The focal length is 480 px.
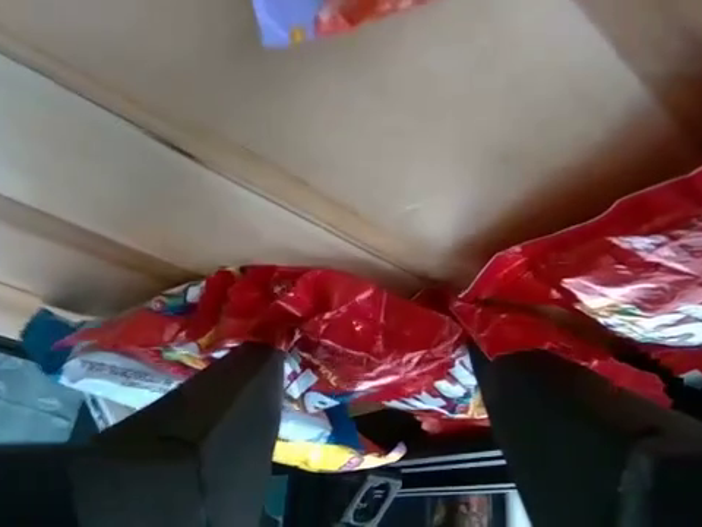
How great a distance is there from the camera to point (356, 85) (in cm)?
6.4

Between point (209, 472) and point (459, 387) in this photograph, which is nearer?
point (209, 472)

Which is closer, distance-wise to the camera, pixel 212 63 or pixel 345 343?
pixel 212 63

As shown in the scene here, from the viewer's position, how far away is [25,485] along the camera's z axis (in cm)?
3.5

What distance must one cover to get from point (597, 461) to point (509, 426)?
2.6 cm

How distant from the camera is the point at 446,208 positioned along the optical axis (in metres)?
0.083

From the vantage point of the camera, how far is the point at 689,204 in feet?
0.215

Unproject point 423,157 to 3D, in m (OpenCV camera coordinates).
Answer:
(0.011, -0.017, 0.074)

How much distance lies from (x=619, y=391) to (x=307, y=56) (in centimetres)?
6.8

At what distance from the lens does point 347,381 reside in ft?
0.365

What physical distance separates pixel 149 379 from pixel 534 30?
0.353ft

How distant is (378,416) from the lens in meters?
0.163

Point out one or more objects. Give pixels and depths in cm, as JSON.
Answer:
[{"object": "red candy packet", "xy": [350, 344], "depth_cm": 10.1}]

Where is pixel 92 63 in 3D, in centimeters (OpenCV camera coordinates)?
(-3.6, -2.8, 6.5)

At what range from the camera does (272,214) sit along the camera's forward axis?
3.54 inches

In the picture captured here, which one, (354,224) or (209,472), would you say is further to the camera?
(354,224)

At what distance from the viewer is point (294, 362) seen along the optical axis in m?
0.109
